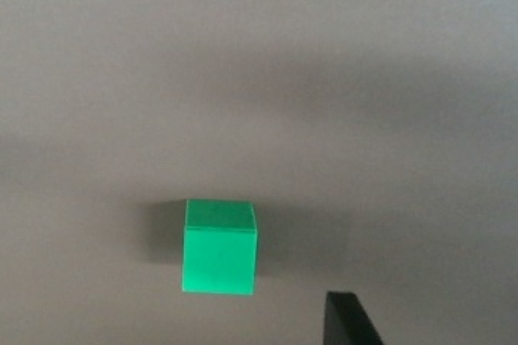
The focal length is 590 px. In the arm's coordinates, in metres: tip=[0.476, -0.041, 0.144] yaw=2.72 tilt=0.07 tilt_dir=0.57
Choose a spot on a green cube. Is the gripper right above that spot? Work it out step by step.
Green cube: pixel (219, 248)
Going straight down, the gripper lands at: (179, 185)
Error right in the image: about 0.020 m
Error up in the image: about -0.020 m
Image right, in the arm's axes = (cos(yaw), sin(yaw)) = (cos(2.72), sin(2.72)) = (-0.912, 0.409)
Image up, in the arm's axes = (-sin(yaw), cos(yaw)) = (-0.409, -0.912)
Move = error right * image right + error up * image up = 0.020 * (-0.912, 0.409) + (-0.020) * (-0.409, -0.912) = (-0.010, 0.026) m
Goal = tip + move = (0.476, -0.041) + (-0.010, 0.026) = (0.466, -0.015) m
Distance to move = sqrt((-0.010)^2 + 0.026^2) = 0.028 m
Lined up (within 0.02 m)? 0.028 >= 0.02, so no
